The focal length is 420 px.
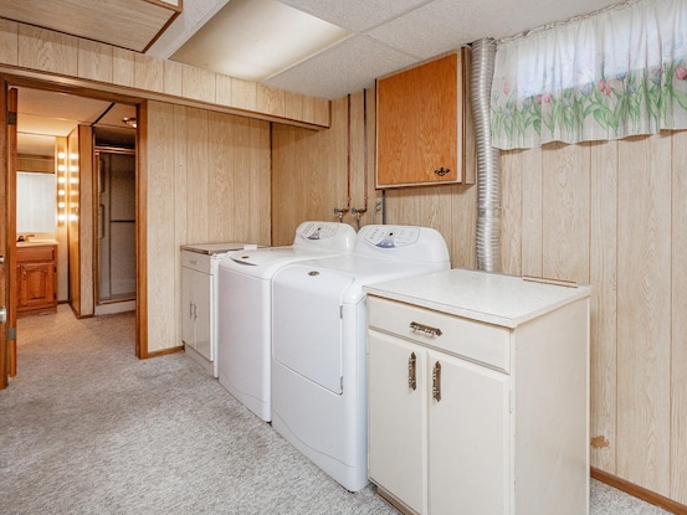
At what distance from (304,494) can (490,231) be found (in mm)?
1570

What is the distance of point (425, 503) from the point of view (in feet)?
5.15

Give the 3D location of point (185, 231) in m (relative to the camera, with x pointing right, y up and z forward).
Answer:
(-1.38, 0.23, 3.69)

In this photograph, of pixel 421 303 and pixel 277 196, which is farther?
pixel 277 196

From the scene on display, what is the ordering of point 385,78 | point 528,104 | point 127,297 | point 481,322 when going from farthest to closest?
point 127,297 → point 385,78 → point 528,104 → point 481,322

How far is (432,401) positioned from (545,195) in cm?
123

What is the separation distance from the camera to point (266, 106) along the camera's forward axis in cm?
314

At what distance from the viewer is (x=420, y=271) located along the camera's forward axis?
2204 mm

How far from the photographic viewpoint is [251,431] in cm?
240

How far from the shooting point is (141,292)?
3487mm

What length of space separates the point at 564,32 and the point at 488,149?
619 millimetres

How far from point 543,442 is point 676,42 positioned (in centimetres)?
163

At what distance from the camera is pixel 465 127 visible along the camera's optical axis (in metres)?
2.33

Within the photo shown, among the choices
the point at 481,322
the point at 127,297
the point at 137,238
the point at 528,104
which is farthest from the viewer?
the point at 127,297

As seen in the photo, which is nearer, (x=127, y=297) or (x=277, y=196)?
(x=277, y=196)

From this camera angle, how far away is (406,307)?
1.61 meters

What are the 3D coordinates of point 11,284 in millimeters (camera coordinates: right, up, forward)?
(-2435, -202, 3124)

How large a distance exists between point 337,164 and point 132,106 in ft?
5.78

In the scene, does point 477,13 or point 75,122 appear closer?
point 477,13

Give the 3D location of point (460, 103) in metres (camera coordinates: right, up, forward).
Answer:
(0.65, 0.86, 2.32)

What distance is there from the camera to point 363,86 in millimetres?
3048

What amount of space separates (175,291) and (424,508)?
2810mm

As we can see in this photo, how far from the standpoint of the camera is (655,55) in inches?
66.4
